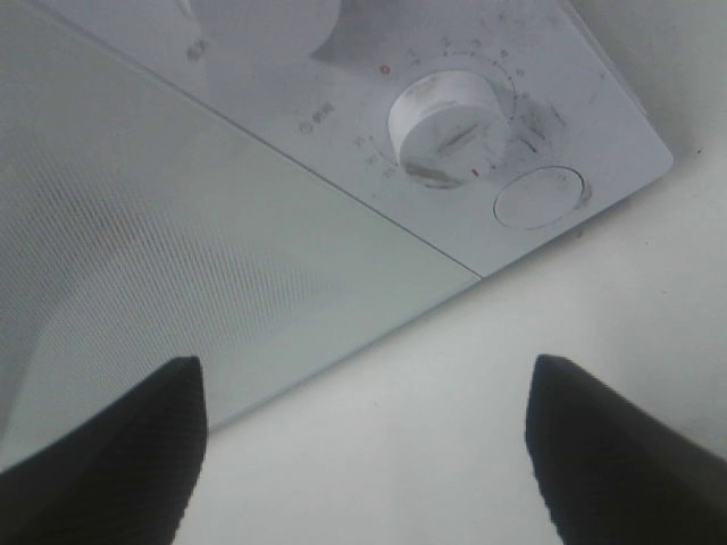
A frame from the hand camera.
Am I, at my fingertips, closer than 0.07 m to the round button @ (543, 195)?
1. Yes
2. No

2

